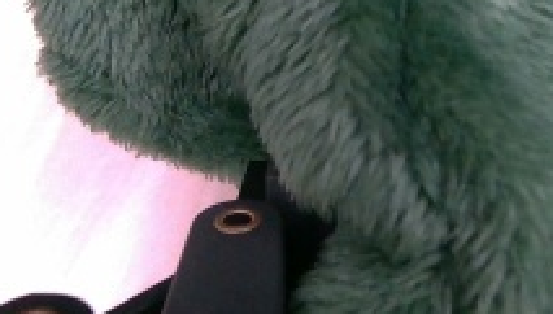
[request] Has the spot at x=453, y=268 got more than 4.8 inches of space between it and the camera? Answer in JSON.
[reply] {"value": false}
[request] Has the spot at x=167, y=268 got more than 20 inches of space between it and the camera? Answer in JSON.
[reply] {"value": false}
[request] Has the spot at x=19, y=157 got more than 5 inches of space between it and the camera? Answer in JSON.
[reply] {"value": true}
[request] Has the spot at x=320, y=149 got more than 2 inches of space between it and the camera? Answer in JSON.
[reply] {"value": true}
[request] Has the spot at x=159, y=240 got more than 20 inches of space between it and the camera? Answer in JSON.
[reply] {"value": false}
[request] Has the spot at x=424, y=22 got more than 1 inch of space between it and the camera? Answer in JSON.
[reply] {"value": true}
